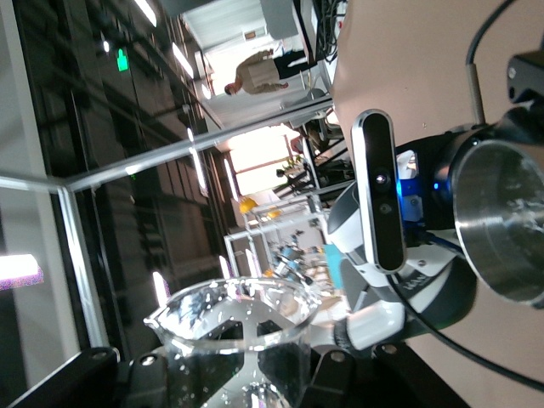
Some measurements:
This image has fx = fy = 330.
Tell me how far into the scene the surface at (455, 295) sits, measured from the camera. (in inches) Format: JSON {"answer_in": 10.5}
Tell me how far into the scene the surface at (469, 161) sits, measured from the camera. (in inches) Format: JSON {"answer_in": 5.8}
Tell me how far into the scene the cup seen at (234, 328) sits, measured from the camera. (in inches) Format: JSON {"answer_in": 4.9}
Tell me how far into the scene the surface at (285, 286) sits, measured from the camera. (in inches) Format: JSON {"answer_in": 5.1}
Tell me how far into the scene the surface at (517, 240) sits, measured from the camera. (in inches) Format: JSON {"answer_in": 6.1}
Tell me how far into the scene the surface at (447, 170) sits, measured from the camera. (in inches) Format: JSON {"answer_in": 7.4}
